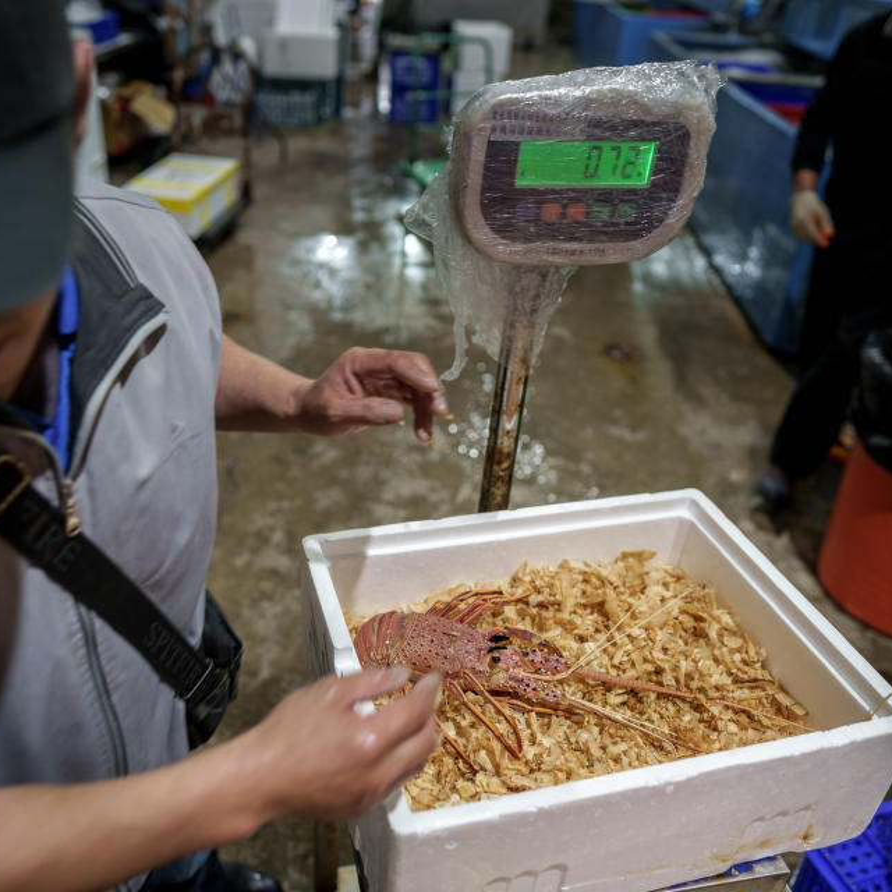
1. Pick the nearer of the point at (424, 452) and the point at (452, 548). Reply in plain English.
The point at (452, 548) is closer to the camera.
2. Pick the nearer of the white styrofoam box near (191, 188) and the point at (644, 190). Reply in plain English.
The point at (644, 190) is closer to the camera.
3. Please tell me the depth of the point at (598, 123) as seen from the camera. Reply in plain English.
31.2 inches or so.
4. Please give distance of the white styrofoam box near (191, 188) from the point at (644, 190). Reply in plain English.
Estimated: 95.5 inches.
5. The point at (452, 548) is how far from the point at (424, 452)? Reply in plain English.
roughly 50.8 inches
